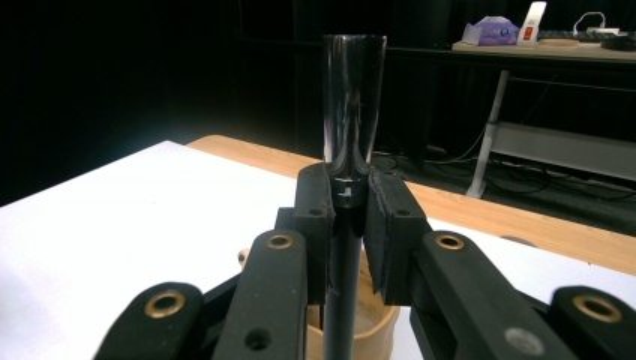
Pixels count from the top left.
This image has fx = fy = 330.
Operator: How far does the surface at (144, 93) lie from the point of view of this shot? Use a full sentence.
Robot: The camera is separated from the surface at (144, 93) by 1.221 m.
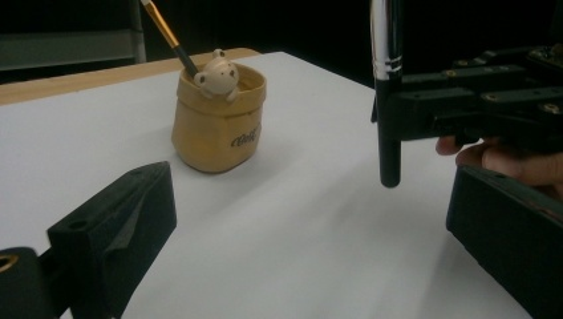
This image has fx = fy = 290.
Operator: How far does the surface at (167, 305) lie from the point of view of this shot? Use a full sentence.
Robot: The camera is separated from the surface at (167, 305) by 0.167 m.
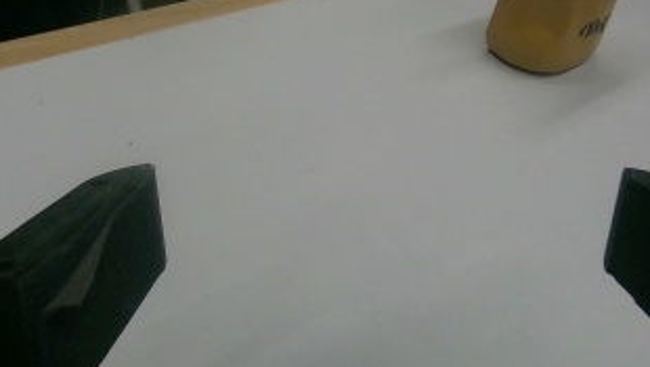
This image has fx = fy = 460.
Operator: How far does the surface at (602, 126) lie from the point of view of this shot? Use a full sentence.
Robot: The camera is separated from the surface at (602, 126) by 0.266 m.
